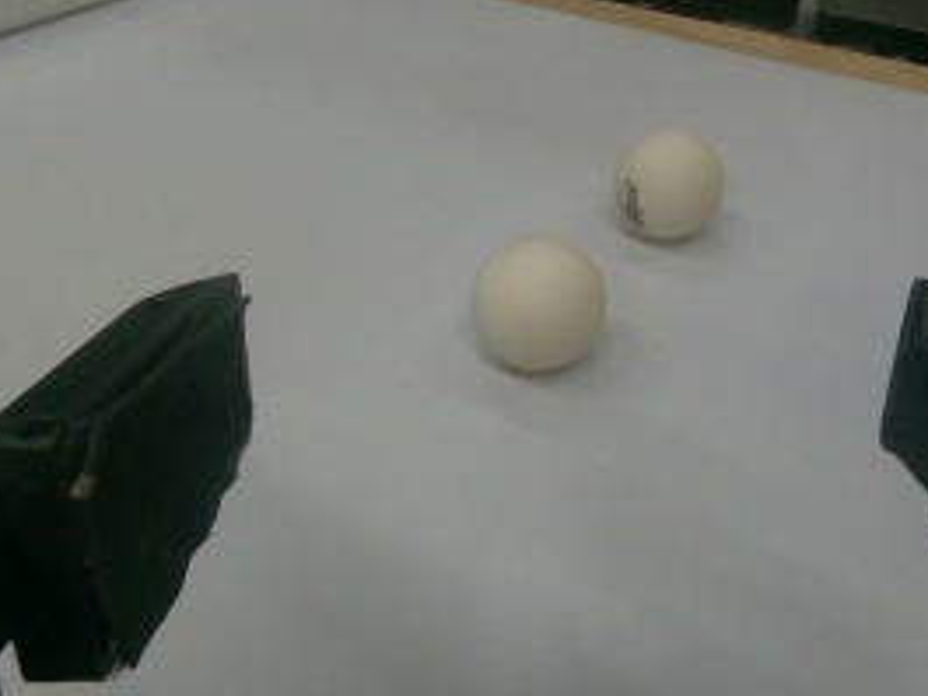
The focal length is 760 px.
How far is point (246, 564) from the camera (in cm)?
18.6
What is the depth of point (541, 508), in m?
0.20
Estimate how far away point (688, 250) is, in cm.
30.0
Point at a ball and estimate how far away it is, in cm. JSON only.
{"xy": [537, 285], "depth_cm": 21.7}
